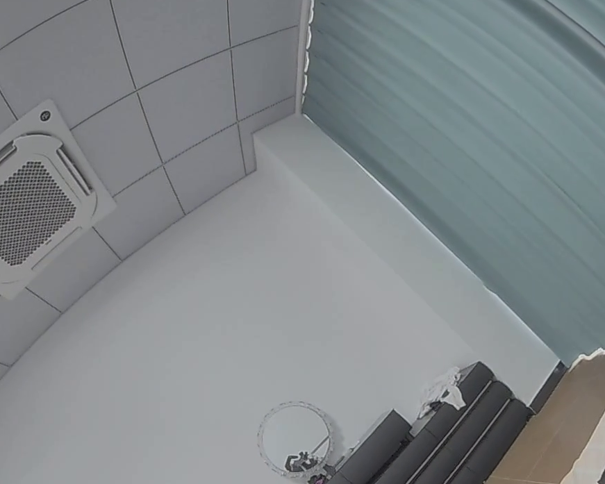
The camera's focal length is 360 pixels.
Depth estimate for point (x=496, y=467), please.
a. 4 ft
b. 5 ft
b
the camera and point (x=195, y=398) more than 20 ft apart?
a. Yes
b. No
b
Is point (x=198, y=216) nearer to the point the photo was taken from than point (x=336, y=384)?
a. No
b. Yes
a
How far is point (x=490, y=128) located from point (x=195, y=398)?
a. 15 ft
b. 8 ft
b
